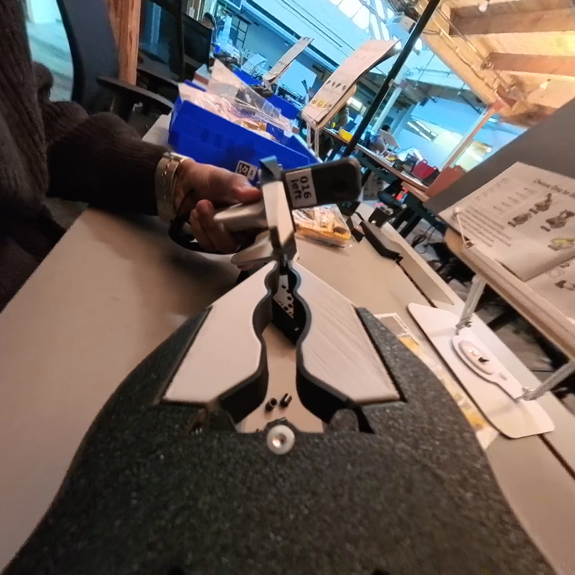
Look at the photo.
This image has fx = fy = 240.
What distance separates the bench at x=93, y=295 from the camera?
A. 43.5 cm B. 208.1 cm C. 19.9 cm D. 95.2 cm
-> C
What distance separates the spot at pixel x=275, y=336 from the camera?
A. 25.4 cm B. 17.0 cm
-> A
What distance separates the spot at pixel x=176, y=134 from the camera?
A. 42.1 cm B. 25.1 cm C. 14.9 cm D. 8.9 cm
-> A
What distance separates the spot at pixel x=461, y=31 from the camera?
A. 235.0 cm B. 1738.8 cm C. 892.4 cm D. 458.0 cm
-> D
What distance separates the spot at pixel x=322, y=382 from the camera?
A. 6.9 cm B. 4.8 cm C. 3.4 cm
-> A
